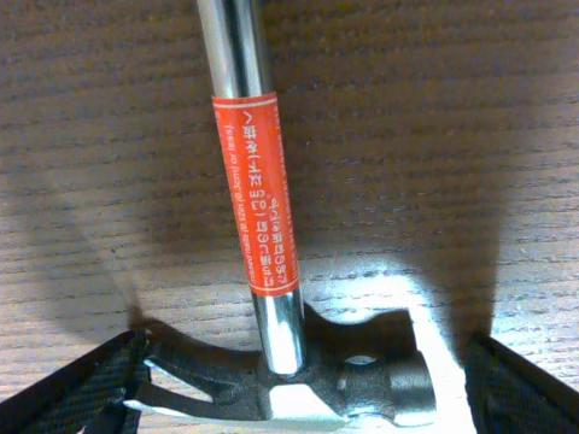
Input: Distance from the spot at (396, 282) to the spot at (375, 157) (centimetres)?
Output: 2.9cm
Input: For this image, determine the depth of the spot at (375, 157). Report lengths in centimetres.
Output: 7.2cm
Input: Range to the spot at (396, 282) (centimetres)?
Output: 8.4cm
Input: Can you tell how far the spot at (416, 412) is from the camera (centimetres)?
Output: 8.3cm
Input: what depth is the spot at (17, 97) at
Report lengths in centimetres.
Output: 7.2cm
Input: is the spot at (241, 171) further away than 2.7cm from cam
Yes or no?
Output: yes
